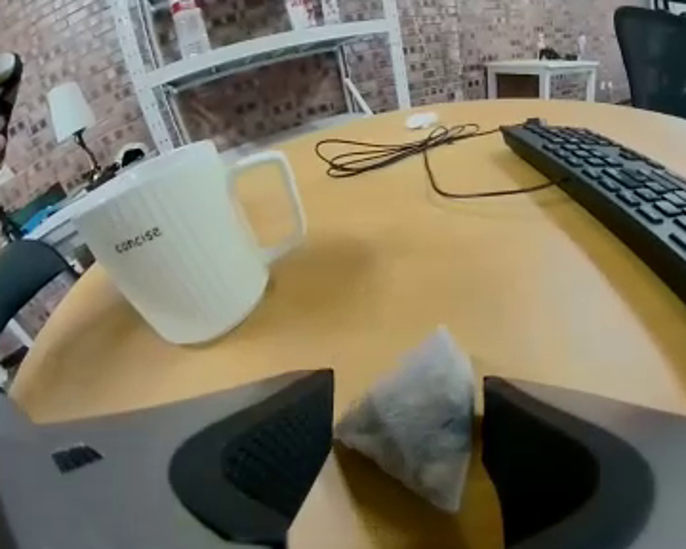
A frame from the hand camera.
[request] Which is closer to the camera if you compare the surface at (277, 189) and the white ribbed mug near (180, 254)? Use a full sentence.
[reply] Between the surface at (277, 189) and the white ribbed mug near (180, 254), the one that comes first in depth is the white ribbed mug near (180, 254).
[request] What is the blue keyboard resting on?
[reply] The keyboard is black; it's on the table.
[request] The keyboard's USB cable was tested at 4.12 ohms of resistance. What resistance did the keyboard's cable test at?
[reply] The keyboard's cable tested at 4.12 ohms.
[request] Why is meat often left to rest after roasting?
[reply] So it keeps more of its juices when cut.
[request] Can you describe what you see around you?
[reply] I see a round wooden-coloured table with a mug, a black keyboard and its cable on it, and a small pyramid-shaped pouch close to my gripper. Behind the table are a white shelf, a lamp and a brick-patterned wall.
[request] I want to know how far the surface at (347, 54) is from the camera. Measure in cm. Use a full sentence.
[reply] Seen from the camera, the surface at (347, 54) lies at a depth of 136.8 cm.
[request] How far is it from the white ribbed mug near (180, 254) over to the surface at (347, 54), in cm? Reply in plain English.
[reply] Straight-line distance, the white ribbed mug near (180, 254) to the surface at (347, 54): 172.8 cm.
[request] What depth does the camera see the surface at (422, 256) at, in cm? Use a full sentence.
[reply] The depth of the surface at (422, 256) is 17.8 cm.
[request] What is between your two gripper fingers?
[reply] A greyish pyramid-shaped pouch.
